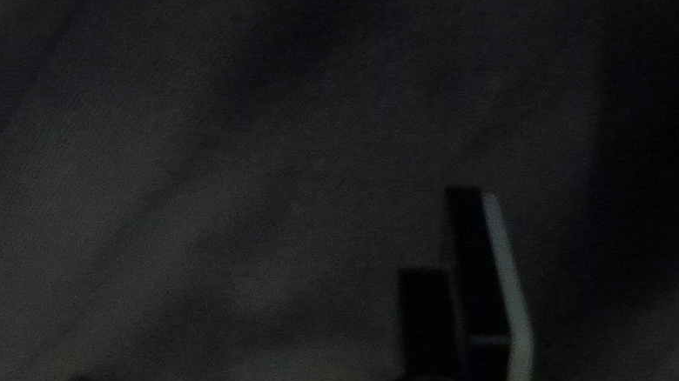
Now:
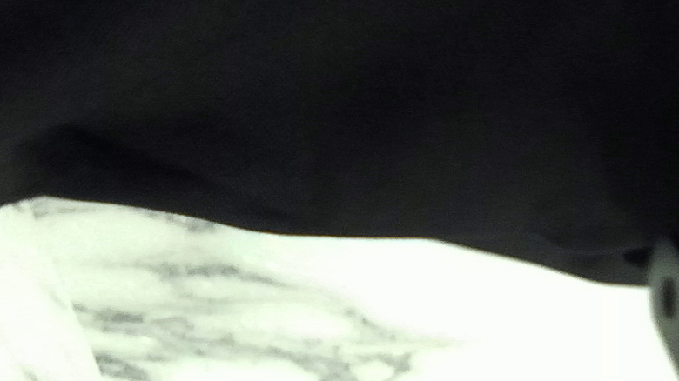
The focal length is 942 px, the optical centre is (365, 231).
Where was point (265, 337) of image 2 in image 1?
out of view
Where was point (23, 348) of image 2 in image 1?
out of view
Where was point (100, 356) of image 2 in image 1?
out of view
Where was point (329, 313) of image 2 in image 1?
out of view
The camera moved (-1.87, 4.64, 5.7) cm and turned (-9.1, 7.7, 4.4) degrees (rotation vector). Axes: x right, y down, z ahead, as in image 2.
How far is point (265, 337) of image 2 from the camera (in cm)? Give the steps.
Same point in image 1: out of view, so can't triangulate
Depth ≈ 25.3 cm
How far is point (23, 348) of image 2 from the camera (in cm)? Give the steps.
Same point in image 1: out of view, so can't triangulate
Depth ≈ 29.0 cm
